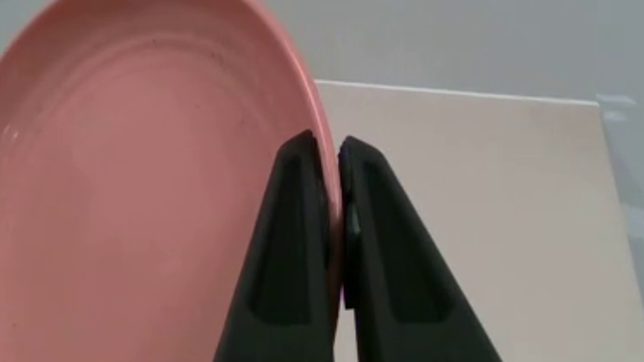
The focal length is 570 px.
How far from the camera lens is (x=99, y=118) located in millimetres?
169

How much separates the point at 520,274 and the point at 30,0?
2.819ft

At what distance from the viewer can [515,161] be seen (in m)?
0.632

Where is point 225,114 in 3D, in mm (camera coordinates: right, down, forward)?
(-25, -17, 146)

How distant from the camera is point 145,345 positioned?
15.2 cm

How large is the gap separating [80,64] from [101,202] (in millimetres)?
43

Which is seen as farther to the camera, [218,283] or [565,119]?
[565,119]

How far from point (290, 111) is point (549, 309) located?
0.407m

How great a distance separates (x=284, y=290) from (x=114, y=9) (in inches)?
4.39

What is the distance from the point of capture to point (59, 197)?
0.570 ft

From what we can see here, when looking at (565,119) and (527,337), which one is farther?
(565,119)

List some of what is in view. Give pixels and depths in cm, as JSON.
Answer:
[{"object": "plate", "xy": [106, 204], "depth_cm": 16.6}]

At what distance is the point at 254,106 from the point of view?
0.139 metres

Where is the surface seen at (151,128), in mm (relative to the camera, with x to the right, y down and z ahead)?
(-49, -15, 159)

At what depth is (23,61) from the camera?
16.7cm

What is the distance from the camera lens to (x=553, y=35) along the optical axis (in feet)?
2.283

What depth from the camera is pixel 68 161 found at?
0.173 meters

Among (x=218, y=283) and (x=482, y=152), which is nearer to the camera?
(x=218, y=283)
